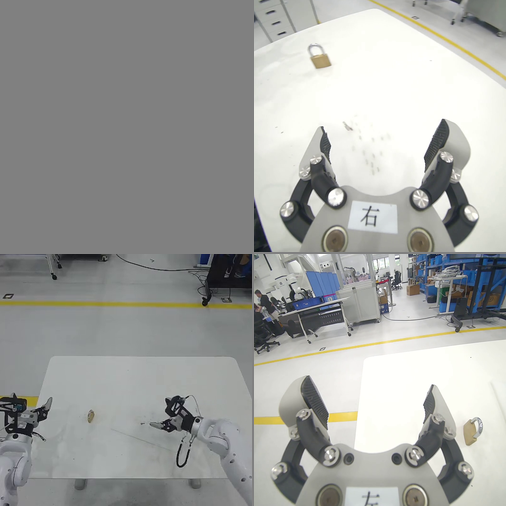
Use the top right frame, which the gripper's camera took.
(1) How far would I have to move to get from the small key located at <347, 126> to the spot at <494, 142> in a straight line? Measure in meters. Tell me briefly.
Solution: Around 0.281 m, point to point.
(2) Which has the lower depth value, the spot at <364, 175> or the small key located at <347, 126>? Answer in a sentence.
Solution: I'd say the spot at <364, 175>.
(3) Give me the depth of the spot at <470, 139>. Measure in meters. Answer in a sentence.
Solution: Its depth is about 0.216 m.
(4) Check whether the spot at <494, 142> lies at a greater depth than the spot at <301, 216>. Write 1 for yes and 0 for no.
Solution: 1
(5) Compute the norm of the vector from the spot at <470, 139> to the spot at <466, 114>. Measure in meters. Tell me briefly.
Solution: Approximately 0.055 m.
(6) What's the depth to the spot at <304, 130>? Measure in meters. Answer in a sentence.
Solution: I'd say 0.221 m.
